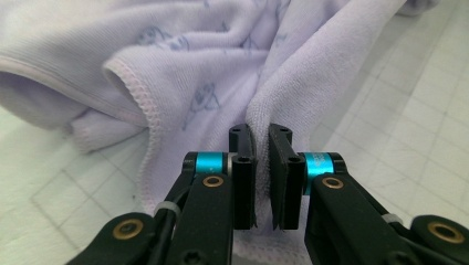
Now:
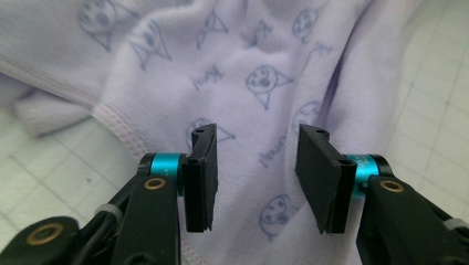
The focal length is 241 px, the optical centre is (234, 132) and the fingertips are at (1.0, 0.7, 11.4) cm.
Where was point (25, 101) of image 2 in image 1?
[81, 120]
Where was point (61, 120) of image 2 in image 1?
[109, 139]
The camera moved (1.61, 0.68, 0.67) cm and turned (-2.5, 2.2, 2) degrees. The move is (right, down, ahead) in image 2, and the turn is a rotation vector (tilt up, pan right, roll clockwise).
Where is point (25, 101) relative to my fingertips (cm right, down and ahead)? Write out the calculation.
Match in image 1: (81, 120)
Lens distortion: small
Without the rotation = (81, 120) rotated by (2.5, -2.2, -2) degrees = (67, 115)
Disparity in x = 67 - 25 = 42 px
Pixels from centre = 67 - 234 = -167 px
Depth = (focal length * move right - pixels from centre * move ahead) / disparity = (241 * 1.61 - (-167) * 0.67) / 42 = (388.01 - (-111.89)) / 42 = 499.9 / 42 = 11.9 cm
Right of the camera = (x - centre x) * depth / focal length = (25 - 234) * 11.9 / 241 = -10.3 cm
Down from the camera = (y - centre y) * depth / focal length = (101 - 132) * 11.9 / 241 = -1.5 cm
Offset = (right, down, depth) - fingertips = (-10.3, -1.5, 11.9) - (1.0, 0.7, 11.4) = (-11.3, -2.2, 0.5) cm
Is that point where the fingertips would close? no
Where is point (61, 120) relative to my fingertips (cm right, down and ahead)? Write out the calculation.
Match in image 1: (109, 139)
Lens distortion: small
Without the rotation = (109, 139) rotated by (2.5, -2.2, -2) degrees = (97, 133)
Disparity in x = 97 - 61 = 36 px
Pixels from centre = 97 - 234 = -137 px
Depth = (focal length * move right - pixels from centre * move ahead) / disparity = (241 * 1.61 - (-137) * 0.67) / 36 = (388.01 - (-91.79)) / 36 = 479.8 / 36 = 13.3 cm
Right of the camera ≈ -9.7 cm
Down from the camera ≈ -0.7 cm
Offset = (right, down, depth) - fingertips = (-9.7, -0.7, 13.3) - (1.0, 0.7, 11.4) = (-10.7, -1.4, 1.9) cm
Is that point where the fingertips would close? no
